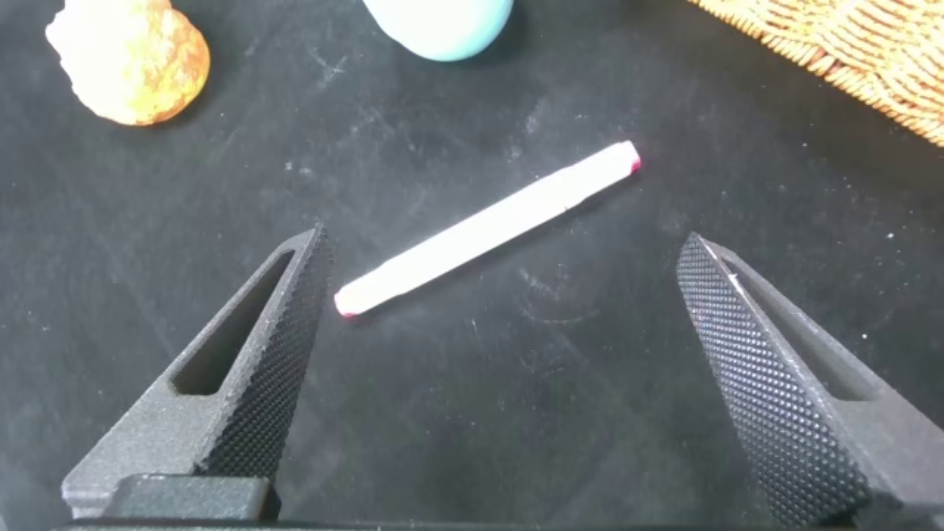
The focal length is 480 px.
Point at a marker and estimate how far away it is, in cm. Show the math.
Pixel: (558, 192)
Endpoints: (336, 306), (637, 152)
Span in the image = √((637 - 336)² + (306 - 152)²) = 338 px
Real span ≈ 15.5 cm
Depth = focal length × real span / span in the image = 480 × 15.5 / 338 = 22.0 cm
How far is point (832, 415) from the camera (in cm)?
7.5
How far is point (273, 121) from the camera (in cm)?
27.7
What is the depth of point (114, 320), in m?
0.285
